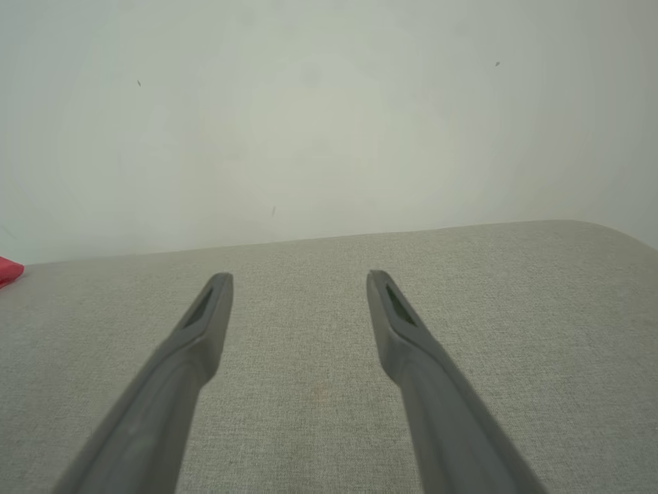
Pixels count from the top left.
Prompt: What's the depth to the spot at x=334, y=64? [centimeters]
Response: 54.6 cm

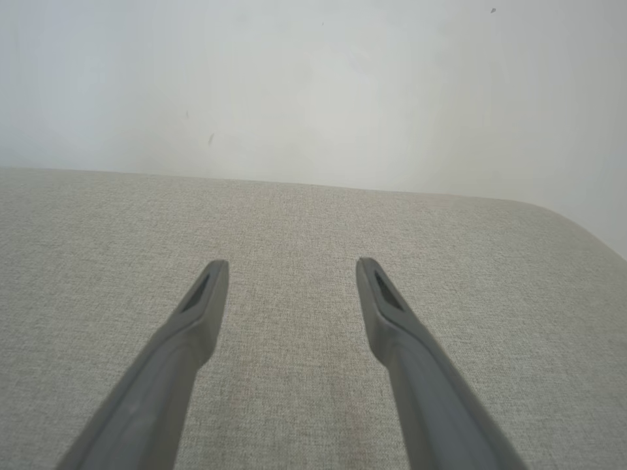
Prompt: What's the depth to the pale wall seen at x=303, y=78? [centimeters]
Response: 47.2 cm

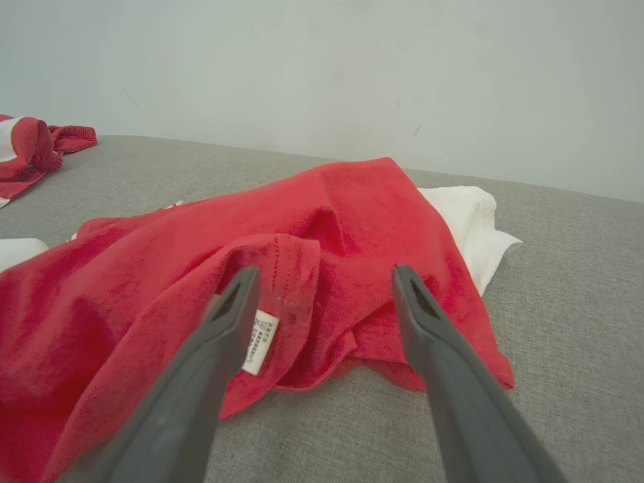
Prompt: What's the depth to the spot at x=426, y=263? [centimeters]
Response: 16.5 cm

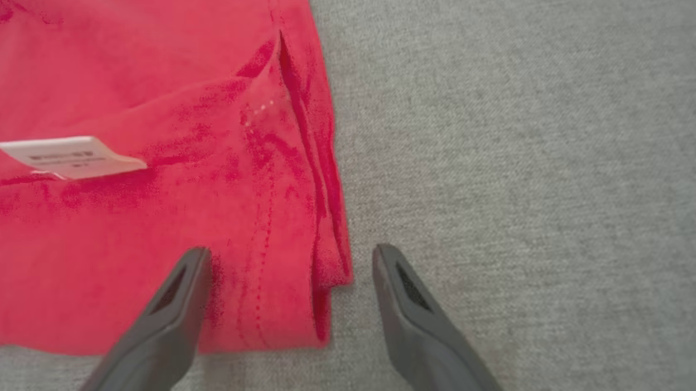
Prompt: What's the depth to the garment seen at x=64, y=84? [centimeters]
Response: 18.2 cm

